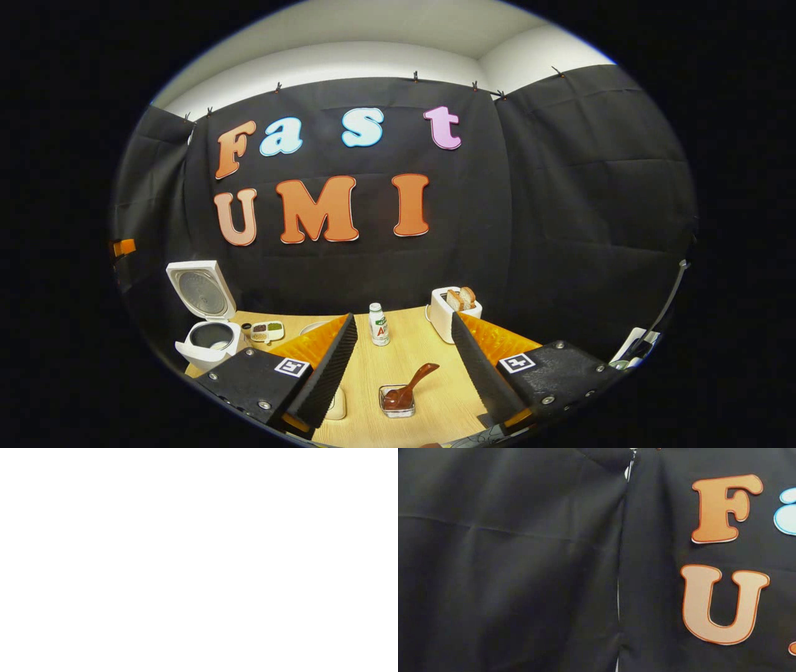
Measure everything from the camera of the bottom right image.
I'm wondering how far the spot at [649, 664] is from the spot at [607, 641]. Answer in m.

0.219 metres

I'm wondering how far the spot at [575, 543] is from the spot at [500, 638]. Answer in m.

0.445 metres

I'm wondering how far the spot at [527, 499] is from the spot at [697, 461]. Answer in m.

0.728 metres

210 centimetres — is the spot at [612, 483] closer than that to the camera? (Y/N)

Y

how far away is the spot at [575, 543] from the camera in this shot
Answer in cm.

87.4 centimetres

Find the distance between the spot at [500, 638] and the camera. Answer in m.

0.603 metres

